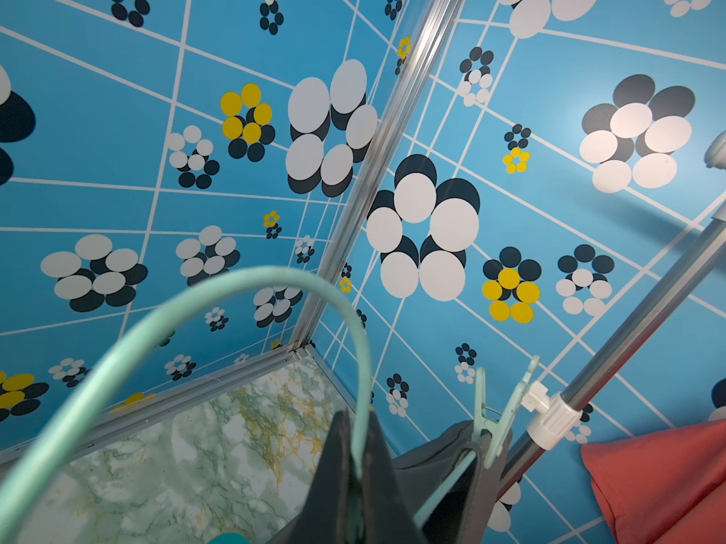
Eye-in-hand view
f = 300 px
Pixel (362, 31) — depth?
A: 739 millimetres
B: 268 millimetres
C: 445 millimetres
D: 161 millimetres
C
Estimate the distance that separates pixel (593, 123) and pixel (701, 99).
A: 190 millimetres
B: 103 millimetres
B
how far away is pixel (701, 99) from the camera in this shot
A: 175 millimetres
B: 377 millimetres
B
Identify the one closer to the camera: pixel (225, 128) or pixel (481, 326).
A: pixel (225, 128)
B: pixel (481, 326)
A
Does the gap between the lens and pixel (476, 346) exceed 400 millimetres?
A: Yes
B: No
A
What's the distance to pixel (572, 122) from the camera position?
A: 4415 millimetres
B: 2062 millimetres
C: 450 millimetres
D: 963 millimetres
C
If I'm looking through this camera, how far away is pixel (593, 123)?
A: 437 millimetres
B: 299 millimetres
A
